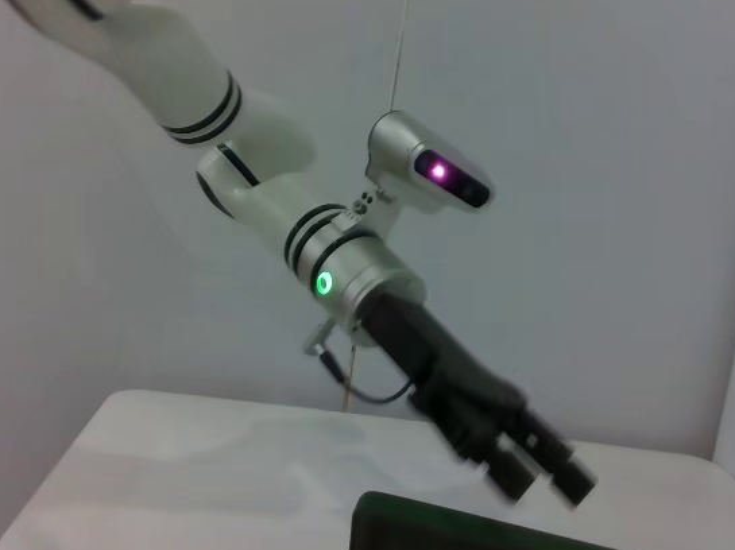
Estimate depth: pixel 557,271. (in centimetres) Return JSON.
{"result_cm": 77}

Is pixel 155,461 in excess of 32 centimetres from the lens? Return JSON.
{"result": true}

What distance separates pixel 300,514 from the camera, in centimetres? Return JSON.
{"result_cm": 57}

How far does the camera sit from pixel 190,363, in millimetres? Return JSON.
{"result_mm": 765}

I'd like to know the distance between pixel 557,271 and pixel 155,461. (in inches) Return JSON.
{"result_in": 16}

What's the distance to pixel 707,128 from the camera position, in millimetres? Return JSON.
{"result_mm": 759}

